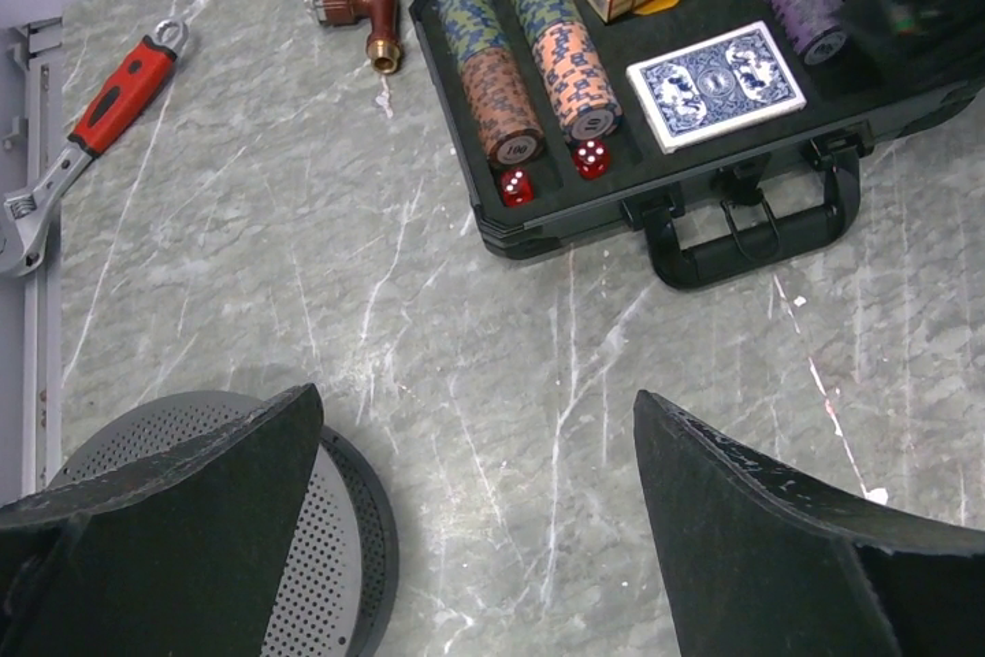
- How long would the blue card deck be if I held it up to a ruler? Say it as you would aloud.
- Ninety-one millimetres.
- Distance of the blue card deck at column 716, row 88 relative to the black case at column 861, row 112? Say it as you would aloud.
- Eighty-seven millimetres.
